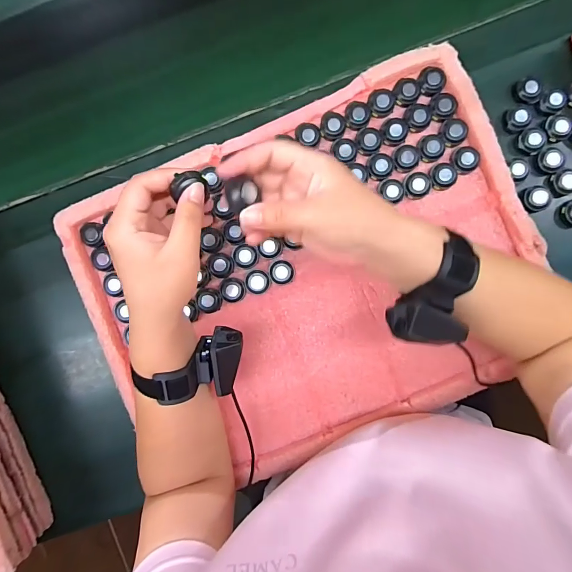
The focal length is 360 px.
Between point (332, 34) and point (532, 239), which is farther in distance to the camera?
point (332, 34)

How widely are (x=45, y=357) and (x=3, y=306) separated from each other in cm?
8.2

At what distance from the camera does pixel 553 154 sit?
1.364 ft

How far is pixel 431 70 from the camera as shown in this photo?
410 millimetres

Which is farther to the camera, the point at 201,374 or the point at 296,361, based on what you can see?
the point at 296,361

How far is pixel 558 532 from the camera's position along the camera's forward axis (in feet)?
0.68

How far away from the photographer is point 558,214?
1.406 feet

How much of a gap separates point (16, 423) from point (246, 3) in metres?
0.59

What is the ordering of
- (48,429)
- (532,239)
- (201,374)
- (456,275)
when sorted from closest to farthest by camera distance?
(456,275), (201,374), (532,239), (48,429)

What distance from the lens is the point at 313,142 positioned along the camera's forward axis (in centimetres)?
41.9

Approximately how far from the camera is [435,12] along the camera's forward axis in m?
0.45

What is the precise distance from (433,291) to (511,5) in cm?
40.9

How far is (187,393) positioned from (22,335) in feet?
0.94

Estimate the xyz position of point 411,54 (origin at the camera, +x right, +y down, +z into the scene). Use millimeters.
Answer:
(143, -263, 413)

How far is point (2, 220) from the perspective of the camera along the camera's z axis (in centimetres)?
46.2

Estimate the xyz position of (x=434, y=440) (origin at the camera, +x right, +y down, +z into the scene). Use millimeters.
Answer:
(129, 134, 315)

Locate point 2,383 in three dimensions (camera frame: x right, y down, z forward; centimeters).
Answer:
(-35.6, 12.3, 45.6)

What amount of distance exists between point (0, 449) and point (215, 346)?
30.4 centimetres

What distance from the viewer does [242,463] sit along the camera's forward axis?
0.43 m

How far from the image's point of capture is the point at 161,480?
1.131ft

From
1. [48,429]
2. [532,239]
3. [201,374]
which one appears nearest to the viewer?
[201,374]

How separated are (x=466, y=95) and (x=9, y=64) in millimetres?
584
